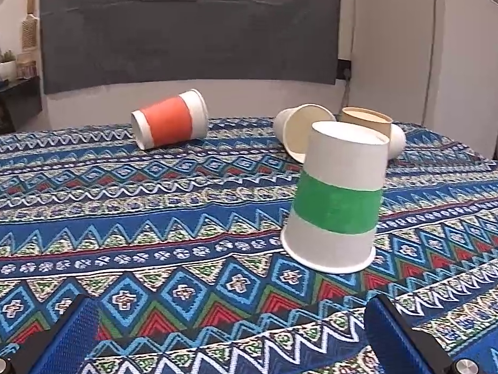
Prompt: The white fridge at (429, 54) doesn't move. Which way, right or left, does the orange-banded cup at (170, 119) need to travel in the image to reach it?
A. left
B. right
Response: B.

Prompt: Is the orange-banded cup at (170, 119) less wide than 3 centimetres?
A. Yes
B. No
Response: B.

Prompt: Up or down in the image: which way must the white fridge at (429, 54) move to reach the orange-banded cup at (170, 119)?
A. down
B. up
Response: A.

Prompt: Relative to the camera, is the white fridge at (429, 54) closer or farther than the orange-banded cup at (170, 119)?
A. farther
B. closer
Response: A.

